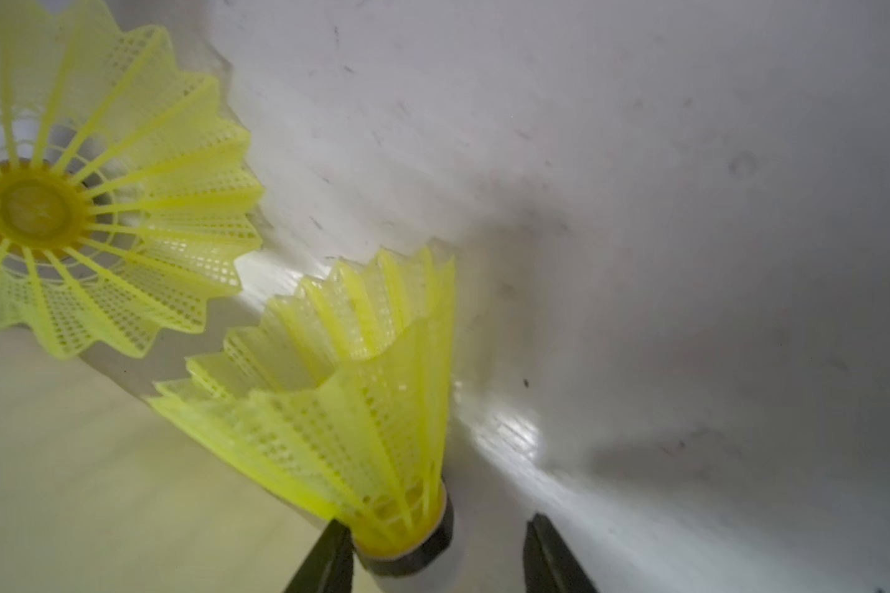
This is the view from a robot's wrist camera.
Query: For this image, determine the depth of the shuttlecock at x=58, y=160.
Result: Around 0.106 m
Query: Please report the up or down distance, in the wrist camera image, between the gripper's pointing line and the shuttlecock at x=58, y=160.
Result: Up by 0.070 m
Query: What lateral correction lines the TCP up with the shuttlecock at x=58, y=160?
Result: Left by 0.096 m
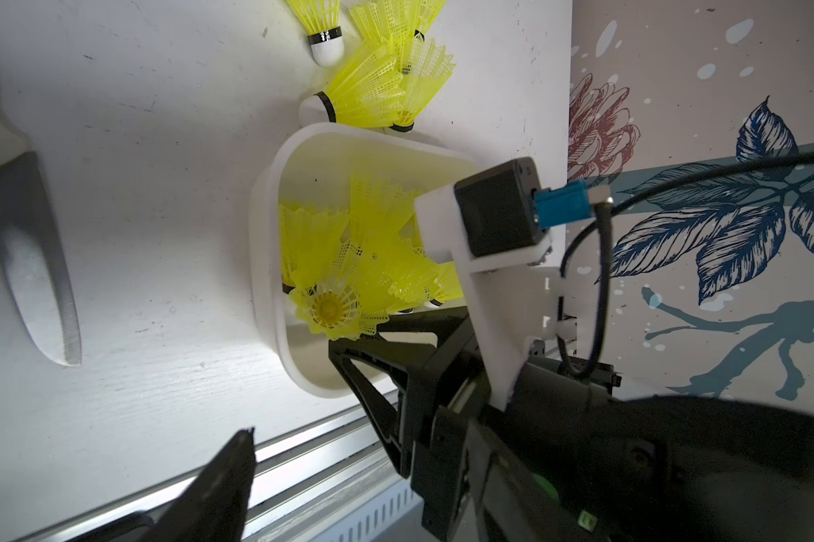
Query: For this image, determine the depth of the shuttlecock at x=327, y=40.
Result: Around 0.232 m
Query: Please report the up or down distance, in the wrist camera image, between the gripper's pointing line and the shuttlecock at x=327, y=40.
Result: Up by 0.123 m
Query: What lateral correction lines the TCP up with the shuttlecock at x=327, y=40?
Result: Left by 0.028 m
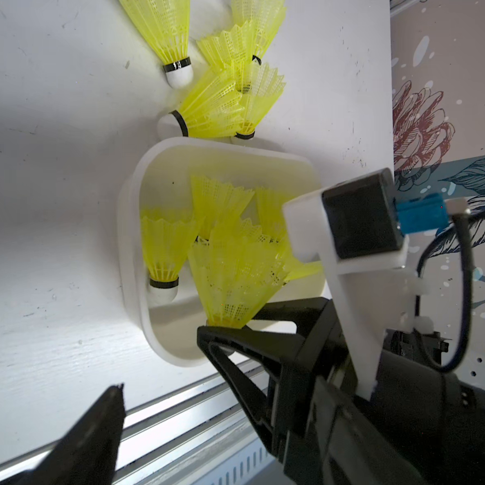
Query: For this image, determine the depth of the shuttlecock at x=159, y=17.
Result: Around 0.222 m
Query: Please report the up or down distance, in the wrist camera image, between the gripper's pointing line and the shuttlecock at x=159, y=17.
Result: Up by 0.138 m
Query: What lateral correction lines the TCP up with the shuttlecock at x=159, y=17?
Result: Left by 0.051 m
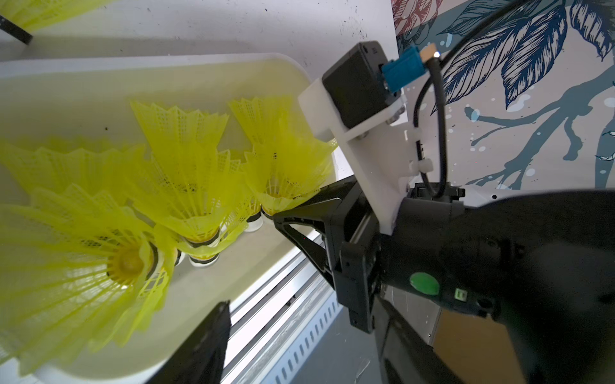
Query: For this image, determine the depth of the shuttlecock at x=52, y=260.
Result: Around 0.112 m
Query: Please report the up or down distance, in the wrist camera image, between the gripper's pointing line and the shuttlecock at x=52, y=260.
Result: Up by 0.006 m
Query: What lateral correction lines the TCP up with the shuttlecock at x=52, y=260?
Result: Left by 0.131 m
